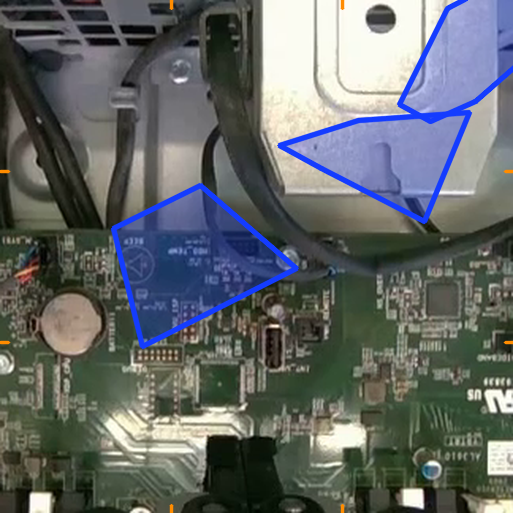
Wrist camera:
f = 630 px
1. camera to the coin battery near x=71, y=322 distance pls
approximately 20.2 centimetres
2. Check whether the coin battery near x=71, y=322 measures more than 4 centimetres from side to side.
no
